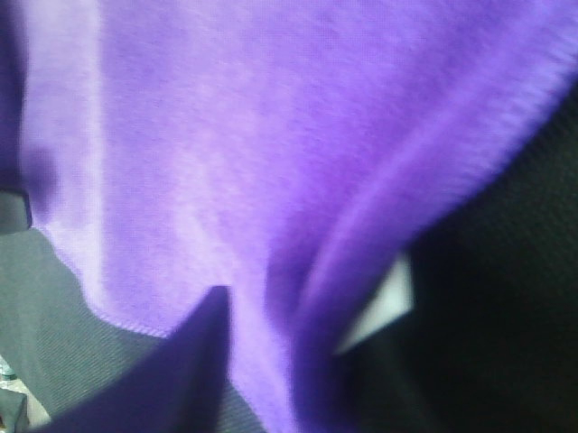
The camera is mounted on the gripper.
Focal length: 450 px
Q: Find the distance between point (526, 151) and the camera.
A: 7.8 centimetres
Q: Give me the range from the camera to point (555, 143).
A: 7.7 centimetres
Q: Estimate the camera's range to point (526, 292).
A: 8.5 centimetres
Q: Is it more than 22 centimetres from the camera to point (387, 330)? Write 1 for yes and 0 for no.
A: 0
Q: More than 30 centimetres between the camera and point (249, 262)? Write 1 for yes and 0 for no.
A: 0
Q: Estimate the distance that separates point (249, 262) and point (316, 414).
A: 4.4 centimetres
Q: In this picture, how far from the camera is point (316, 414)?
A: 10.9 centimetres
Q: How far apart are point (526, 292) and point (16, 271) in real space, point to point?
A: 30.6 centimetres
